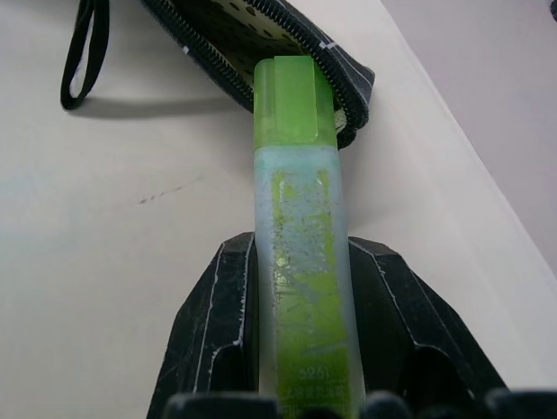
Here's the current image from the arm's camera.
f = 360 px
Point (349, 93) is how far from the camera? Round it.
I'd estimate 10 centimeters.
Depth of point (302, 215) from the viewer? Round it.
Its depth is about 9 centimeters.
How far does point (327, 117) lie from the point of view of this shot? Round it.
Depth: 10 centimeters.
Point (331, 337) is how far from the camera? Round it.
The camera is 8 centimeters from point (331, 337).
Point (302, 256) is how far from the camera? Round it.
Point (302, 256) sits about 8 centimeters away.
